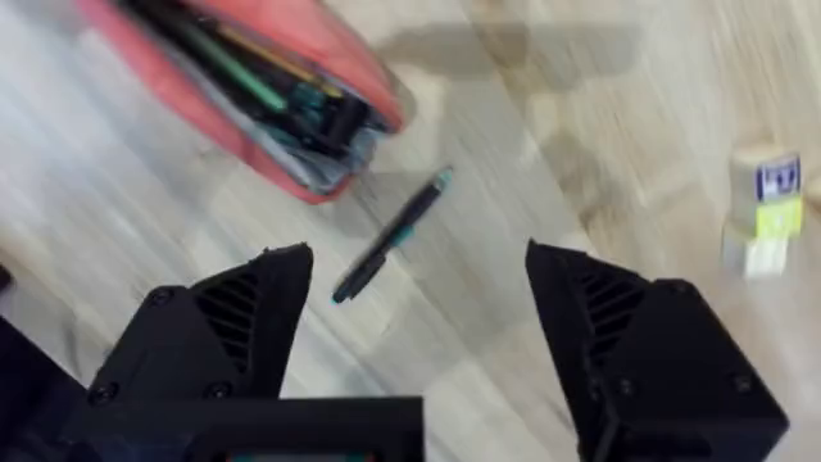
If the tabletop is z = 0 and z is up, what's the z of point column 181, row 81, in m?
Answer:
0.09
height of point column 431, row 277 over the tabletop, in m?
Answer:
0.00
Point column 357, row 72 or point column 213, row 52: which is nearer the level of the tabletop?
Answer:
point column 213, row 52
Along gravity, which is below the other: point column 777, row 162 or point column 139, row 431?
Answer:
point column 777, row 162
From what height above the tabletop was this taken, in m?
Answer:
0.34
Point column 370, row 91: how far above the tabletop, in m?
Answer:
0.08
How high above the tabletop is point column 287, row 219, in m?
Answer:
0.00
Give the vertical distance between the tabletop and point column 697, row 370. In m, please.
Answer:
0.27
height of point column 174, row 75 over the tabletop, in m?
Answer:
0.08
